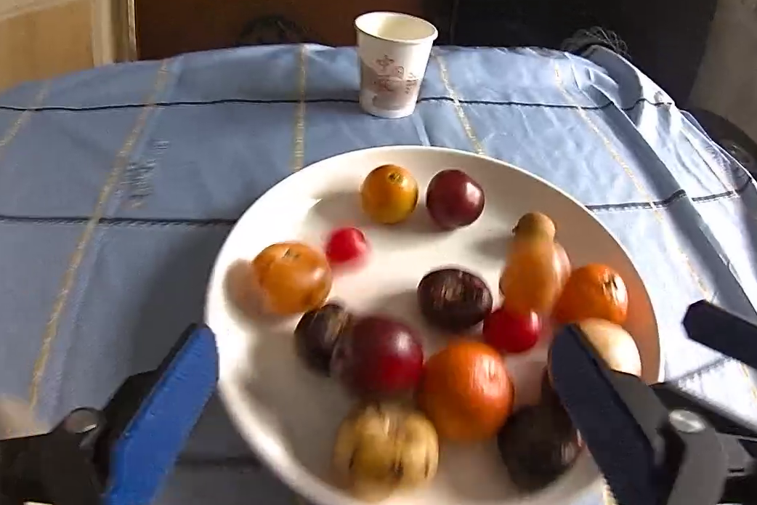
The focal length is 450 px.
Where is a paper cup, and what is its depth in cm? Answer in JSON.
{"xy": [395, 43], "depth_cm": 35.6}
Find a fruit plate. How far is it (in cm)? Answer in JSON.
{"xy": [290, 410], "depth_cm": 19.8}
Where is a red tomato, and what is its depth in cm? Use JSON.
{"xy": [512, 332], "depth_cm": 22.2}
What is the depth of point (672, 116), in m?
0.48
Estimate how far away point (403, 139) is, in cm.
39.5
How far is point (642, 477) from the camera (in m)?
0.06
